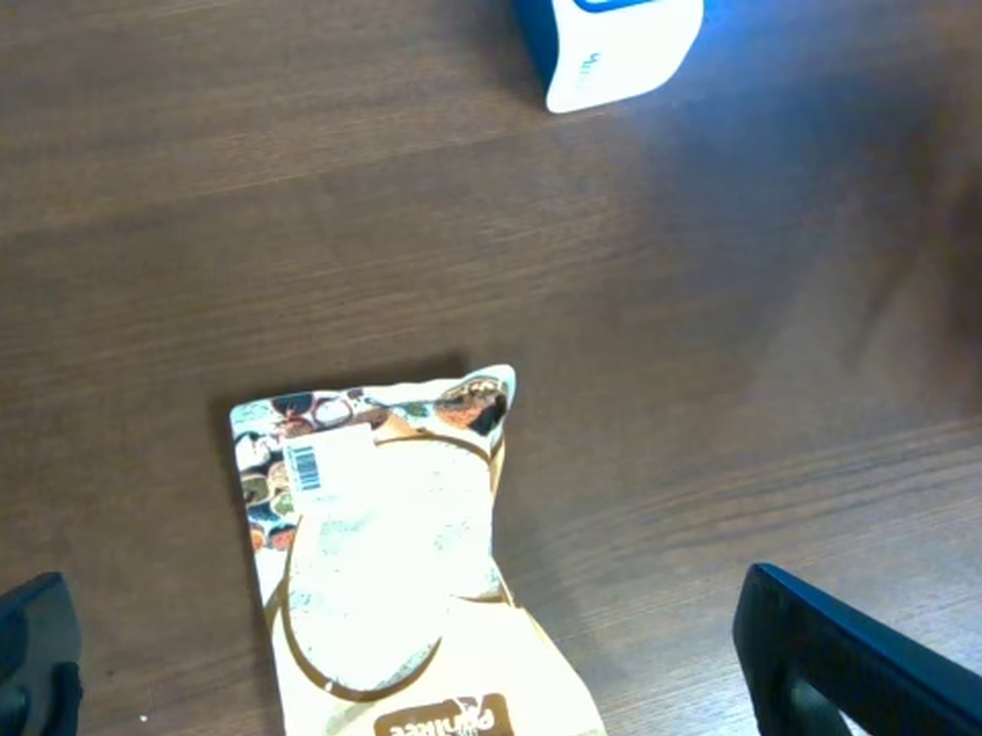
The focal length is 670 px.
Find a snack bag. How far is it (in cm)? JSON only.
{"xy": [417, 657], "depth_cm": 34.1}
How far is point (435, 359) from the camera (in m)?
0.386
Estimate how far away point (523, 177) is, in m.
0.412
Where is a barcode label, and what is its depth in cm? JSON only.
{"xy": [331, 454], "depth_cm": 35.8}
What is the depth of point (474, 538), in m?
0.340
